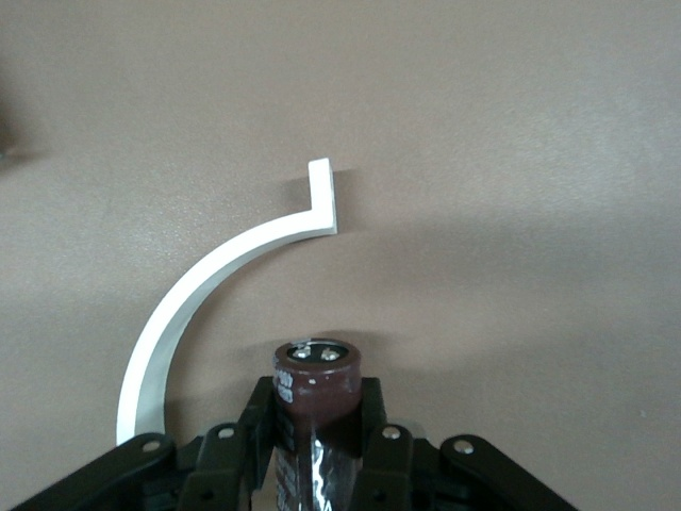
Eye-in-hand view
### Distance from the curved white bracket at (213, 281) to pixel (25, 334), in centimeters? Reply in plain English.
The real-world distance between pixel (25, 334) and the curved white bracket at (213, 281) is approximately 8.9 centimeters.

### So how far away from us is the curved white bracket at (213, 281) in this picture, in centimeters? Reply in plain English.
Measured from the camera, the curved white bracket at (213, 281) is 15.3 centimeters away.

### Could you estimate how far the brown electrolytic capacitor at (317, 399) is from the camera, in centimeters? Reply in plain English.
The image puts the brown electrolytic capacitor at (317, 399) at a depth of 13.2 centimeters.

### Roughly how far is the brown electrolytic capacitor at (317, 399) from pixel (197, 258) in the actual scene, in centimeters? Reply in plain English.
The estimated distance from pixel (197, 258) to the brown electrolytic capacitor at (317, 399) is 7.8 centimeters.

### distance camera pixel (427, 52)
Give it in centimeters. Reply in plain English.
Seen from the camera, pixel (427, 52) lies at a depth of 16.7 centimeters.

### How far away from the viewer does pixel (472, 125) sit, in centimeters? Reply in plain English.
Pixel (472, 125) is at a depth of 16.8 centimeters.

